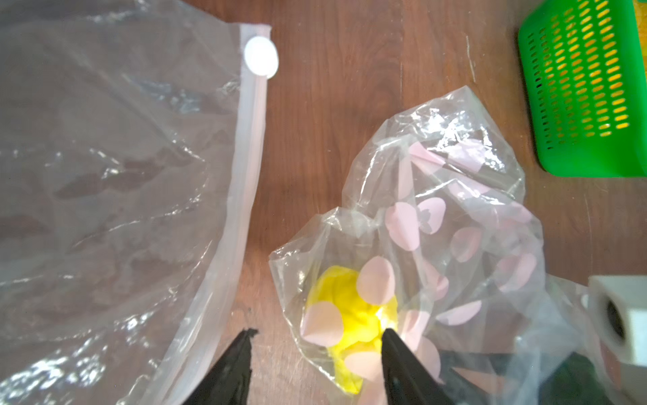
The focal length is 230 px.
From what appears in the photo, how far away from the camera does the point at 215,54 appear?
0.563ft

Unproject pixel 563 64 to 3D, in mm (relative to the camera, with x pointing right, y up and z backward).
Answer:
(268, 147, -249)

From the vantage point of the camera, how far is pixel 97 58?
0.479ft

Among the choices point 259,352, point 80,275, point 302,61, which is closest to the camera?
point 80,275

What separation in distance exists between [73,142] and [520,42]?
0.458m

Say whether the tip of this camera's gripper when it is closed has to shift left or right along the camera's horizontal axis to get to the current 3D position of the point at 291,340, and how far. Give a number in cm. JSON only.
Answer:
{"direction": "left", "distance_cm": 2.2}

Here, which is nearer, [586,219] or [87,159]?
[87,159]

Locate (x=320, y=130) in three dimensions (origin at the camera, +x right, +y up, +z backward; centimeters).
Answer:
(0.1, 6.2, -19.7)

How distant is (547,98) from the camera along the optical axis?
266 mm

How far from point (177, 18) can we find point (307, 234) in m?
0.178

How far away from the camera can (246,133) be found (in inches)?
6.92

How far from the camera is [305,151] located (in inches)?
7.54

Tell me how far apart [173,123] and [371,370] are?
0.200 m

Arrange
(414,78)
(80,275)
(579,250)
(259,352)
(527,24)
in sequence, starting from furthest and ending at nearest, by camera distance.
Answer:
1. (579,250)
2. (527,24)
3. (414,78)
4. (259,352)
5. (80,275)

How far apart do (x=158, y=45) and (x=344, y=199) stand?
17.3 centimetres

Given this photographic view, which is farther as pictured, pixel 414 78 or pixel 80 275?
pixel 414 78

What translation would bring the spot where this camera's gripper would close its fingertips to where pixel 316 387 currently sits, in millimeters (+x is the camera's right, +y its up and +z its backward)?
(-2, -87, -89)

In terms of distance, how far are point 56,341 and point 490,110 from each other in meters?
0.424

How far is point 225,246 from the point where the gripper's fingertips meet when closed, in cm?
10.2

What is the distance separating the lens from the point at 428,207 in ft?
0.734

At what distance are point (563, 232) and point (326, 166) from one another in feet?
1.125

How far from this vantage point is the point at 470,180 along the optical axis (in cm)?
24.3

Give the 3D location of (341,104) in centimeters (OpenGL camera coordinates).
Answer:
(2.0, 8.8, -20.5)

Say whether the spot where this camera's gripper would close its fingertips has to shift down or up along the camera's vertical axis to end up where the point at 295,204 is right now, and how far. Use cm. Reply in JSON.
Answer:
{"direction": "up", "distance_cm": 5.3}

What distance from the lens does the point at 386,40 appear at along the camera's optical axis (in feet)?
0.738

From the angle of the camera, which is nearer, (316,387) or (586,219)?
(316,387)

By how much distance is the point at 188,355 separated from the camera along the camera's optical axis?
0.155m
